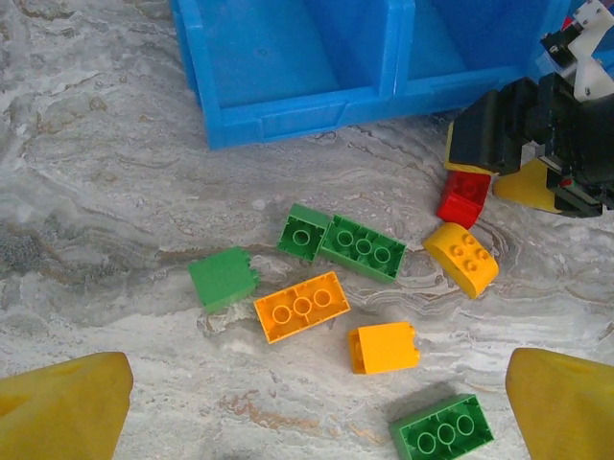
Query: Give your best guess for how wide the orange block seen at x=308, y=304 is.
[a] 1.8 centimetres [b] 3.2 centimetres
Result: b
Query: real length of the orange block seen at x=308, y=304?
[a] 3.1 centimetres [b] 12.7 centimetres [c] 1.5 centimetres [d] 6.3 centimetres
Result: d
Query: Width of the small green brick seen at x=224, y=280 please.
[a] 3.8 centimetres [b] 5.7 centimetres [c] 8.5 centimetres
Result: a
